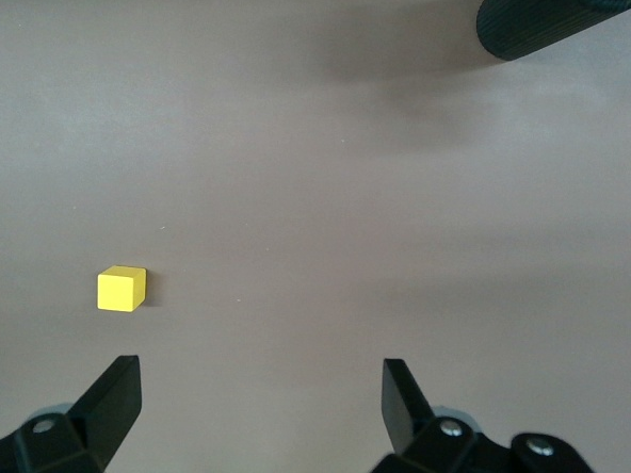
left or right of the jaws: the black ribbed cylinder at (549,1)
Right
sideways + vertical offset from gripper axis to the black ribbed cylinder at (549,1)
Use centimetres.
25.6 centimetres to the right and 23.8 centimetres up
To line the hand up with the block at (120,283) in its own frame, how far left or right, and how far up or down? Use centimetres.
21.6 centimetres to the left and 7.2 centimetres down
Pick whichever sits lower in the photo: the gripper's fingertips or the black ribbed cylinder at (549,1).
The gripper's fingertips
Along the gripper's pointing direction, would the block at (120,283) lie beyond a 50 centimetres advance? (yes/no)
No
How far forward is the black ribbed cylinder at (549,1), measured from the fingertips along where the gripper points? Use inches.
9.8 inches
